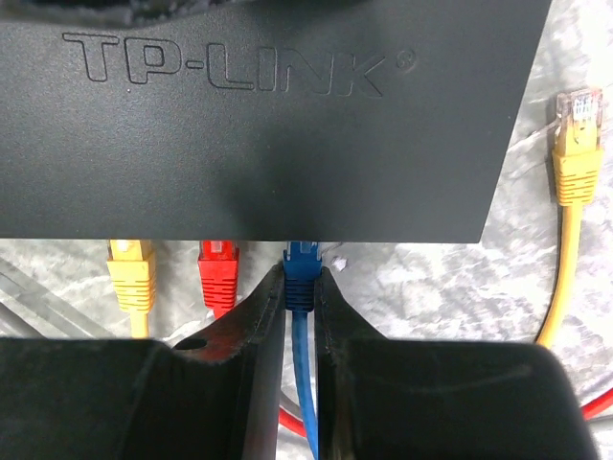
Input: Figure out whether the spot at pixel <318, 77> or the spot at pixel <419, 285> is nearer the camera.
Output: the spot at pixel <318, 77>
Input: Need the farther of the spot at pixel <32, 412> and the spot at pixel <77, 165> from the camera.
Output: the spot at pixel <77, 165>
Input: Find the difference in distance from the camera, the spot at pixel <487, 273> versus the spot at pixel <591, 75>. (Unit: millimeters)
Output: 35 mm
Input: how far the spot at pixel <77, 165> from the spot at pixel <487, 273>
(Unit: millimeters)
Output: 157 mm
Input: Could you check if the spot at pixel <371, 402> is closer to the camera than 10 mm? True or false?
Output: false
